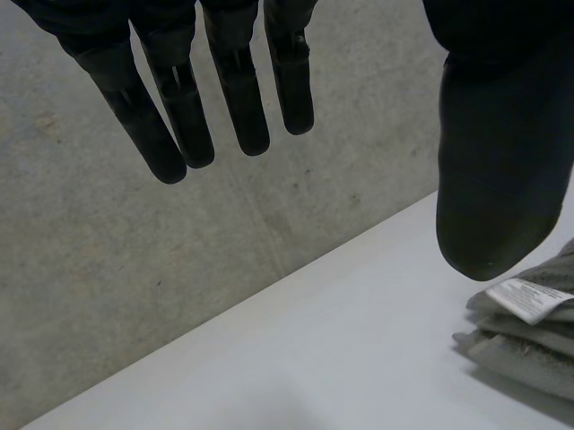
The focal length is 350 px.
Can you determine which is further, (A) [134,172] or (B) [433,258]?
(A) [134,172]

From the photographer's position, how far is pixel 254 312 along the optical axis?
1.912 ft

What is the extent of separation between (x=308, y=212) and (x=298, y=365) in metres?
0.370

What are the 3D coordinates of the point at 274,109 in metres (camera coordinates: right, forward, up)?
(-0.025, 0.689, 0.212)

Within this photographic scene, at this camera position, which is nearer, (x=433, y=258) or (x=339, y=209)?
(x=433, y=258)

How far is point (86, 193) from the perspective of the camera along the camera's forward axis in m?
0.570

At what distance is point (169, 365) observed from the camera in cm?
52.6

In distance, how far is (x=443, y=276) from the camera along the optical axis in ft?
1.467

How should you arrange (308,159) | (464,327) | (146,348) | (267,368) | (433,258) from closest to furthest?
1. (464,327)
2. (267,368)
3. (433,258)
4. (146,348)
5. (308,159)

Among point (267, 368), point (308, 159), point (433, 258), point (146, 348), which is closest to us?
point (267, 368)

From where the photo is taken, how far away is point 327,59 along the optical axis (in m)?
0.739

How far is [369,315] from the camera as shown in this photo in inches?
16.91

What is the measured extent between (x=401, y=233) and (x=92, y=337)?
560mm

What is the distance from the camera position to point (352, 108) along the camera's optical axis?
75.8cm

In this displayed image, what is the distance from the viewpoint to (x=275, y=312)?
547 millimetres

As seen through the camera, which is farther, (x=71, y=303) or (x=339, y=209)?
(x=339, y=209)

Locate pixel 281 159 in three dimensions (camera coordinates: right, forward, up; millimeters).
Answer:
(-13, 694, 114)

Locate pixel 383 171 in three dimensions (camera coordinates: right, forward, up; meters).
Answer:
(0.214, 0.787, 0.104)

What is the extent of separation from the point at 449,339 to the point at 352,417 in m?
0.119

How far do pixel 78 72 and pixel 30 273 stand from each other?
0.331m

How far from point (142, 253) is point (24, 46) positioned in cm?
37.0

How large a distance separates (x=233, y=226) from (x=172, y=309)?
18.2 cm

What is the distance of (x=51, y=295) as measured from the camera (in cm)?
54.9
